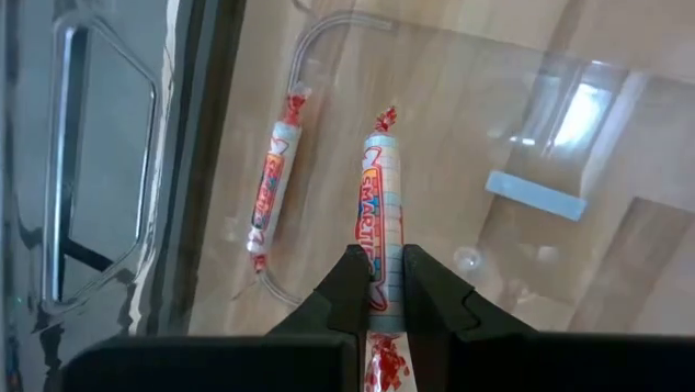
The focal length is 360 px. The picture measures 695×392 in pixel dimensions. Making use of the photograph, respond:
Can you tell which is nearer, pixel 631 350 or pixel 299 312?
pixel 631 350

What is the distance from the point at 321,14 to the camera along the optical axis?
15.7 centimetres

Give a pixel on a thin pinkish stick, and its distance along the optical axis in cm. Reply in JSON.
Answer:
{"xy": [382, 196], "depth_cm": 11.1}

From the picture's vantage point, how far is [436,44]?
14.7 centimetres

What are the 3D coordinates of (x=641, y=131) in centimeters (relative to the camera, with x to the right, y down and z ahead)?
(11.3, -2.5, 13.4)

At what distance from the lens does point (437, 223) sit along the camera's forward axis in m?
0.16

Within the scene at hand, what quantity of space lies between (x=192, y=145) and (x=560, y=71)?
0.549ft

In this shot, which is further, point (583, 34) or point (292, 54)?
point (292, 54)

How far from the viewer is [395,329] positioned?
0.09m

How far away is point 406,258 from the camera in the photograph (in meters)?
0.10

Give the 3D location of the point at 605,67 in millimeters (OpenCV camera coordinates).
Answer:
(98, -49, 133)

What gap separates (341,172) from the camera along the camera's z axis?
0.550 feet

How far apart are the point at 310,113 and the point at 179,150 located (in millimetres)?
68

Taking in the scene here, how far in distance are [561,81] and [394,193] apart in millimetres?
86

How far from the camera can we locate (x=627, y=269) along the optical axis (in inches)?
5.66

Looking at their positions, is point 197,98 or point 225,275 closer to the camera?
point 197,98

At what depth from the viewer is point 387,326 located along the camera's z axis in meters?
0.09
